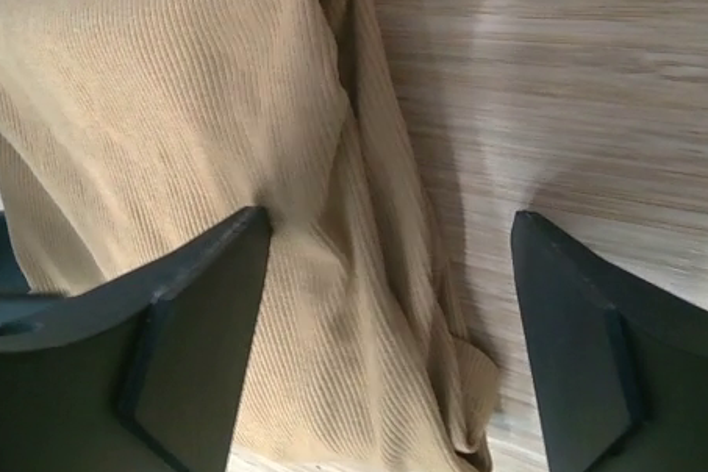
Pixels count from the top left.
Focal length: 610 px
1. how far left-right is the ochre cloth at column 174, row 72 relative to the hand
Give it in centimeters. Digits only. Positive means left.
4.7
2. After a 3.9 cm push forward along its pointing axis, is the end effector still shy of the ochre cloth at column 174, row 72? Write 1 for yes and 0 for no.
0
